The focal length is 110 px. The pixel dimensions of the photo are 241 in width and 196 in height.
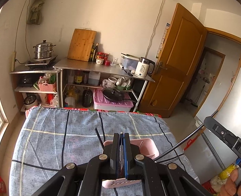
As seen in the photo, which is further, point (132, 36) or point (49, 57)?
point (132, 36)

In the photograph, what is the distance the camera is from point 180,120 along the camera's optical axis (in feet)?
6.83

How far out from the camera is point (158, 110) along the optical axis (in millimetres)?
1799

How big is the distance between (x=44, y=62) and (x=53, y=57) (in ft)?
0.65

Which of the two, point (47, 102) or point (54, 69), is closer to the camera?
point (54, 69)

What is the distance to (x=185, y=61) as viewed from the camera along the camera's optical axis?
1.34 metres

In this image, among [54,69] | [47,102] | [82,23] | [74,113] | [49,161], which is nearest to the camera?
[49,161]

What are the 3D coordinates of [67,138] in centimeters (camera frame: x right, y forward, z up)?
(-21.0, 35.4, -15.4)

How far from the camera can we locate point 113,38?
1325mm

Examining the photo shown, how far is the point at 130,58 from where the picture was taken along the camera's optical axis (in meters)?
1.30

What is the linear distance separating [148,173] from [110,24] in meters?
1.59

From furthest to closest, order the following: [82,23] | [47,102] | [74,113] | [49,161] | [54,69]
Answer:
[47,102] > [82,23] > [54,69] > [74,113] > [49,161]

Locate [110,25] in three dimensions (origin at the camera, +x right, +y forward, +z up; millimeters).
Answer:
(-140, 1216, 1014)

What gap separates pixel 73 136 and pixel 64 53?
1339 mm

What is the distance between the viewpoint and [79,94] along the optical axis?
1.55 meters

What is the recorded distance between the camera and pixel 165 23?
1.29 meters

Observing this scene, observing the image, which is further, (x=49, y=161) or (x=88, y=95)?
(x=88, y=95)

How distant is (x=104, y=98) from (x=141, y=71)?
1.971ft

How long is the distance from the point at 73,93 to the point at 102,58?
65.5cm

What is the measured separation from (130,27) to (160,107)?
1.41 m

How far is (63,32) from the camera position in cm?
108.9

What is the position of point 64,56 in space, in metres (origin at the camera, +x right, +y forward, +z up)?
(-0.802, 1.276, 0.614)

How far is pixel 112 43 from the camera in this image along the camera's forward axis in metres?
1.36
